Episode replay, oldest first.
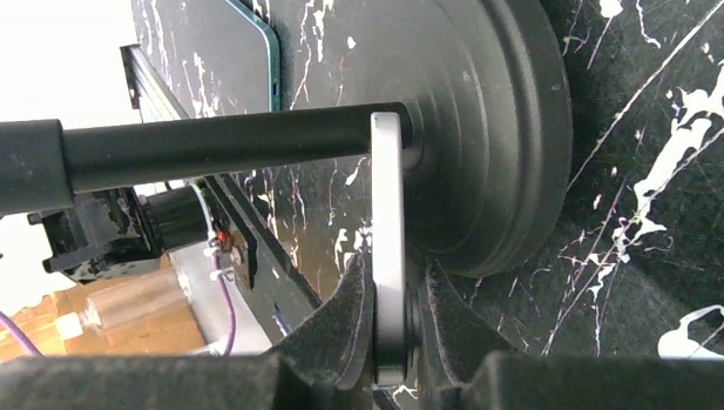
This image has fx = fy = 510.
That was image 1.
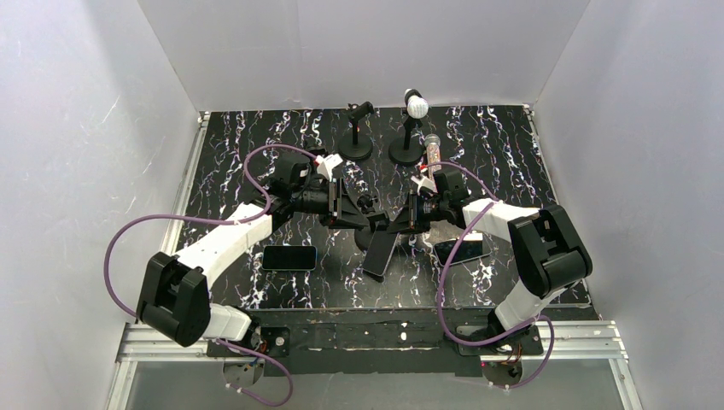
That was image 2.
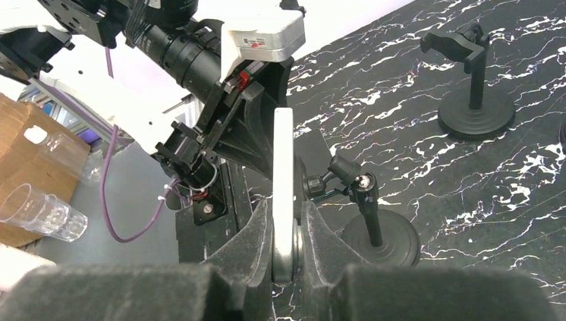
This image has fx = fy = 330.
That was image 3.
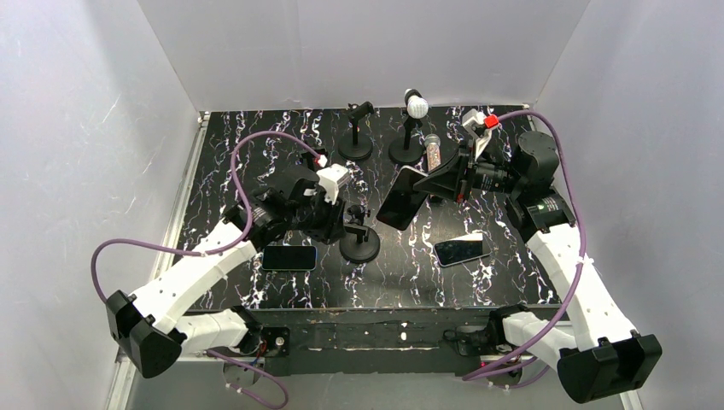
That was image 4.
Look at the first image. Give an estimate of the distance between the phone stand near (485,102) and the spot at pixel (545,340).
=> 10.0 cm
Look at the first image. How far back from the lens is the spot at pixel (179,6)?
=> 46.0 cm
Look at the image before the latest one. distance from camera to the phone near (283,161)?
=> 12.1 cm
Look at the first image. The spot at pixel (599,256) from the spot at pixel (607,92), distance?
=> 5.2 cm
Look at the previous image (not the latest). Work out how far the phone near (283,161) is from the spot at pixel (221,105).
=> 19.0 cm
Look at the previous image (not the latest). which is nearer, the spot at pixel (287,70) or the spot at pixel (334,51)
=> The spot at pixel (287,70)
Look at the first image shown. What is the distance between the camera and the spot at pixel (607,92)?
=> 13.8 cm
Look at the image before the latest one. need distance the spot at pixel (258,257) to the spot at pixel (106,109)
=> 51.9 cm
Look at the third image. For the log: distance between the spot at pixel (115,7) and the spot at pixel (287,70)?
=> 15.9 cm
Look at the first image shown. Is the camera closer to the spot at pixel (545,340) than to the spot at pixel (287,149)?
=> No
